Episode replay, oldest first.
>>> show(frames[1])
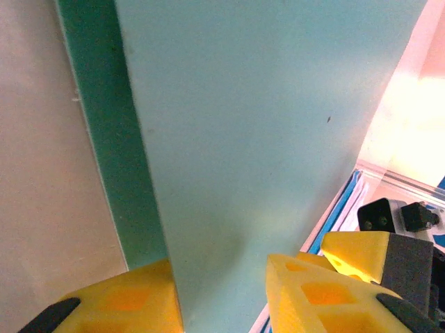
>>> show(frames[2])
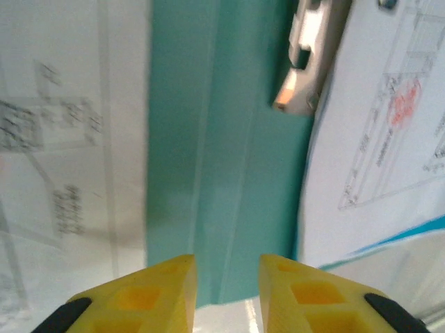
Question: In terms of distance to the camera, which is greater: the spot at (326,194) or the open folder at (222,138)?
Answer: the spot at (326,194)

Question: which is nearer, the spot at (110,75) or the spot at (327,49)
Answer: the spot at (110,75)

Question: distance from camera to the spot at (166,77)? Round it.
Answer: about 8 centimeters

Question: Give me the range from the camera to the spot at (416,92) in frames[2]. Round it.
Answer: about 14 centimeters

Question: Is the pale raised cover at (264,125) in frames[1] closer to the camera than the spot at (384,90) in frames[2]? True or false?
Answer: true

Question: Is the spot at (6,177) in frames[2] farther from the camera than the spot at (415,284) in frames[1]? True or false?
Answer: false

